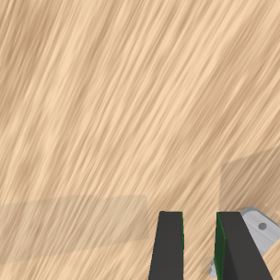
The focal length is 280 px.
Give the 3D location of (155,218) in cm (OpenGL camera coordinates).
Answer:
(0.8, -3.8, -13.2)

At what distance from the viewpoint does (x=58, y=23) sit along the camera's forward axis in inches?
4.44

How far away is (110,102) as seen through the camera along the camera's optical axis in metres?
0.119

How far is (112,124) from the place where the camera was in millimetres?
121

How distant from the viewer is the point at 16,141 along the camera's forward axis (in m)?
0.129

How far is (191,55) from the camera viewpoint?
110 mm

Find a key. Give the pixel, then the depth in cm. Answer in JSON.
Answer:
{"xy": [259, 232], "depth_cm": 12.4}

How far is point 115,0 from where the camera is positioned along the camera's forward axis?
10.8 cm

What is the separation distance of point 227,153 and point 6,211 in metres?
0.107

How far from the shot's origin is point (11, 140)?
0.423 ft

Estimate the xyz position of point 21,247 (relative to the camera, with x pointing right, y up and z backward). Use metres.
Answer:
(-0.058, -0.054, -0.145)

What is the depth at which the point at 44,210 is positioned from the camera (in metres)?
0.138
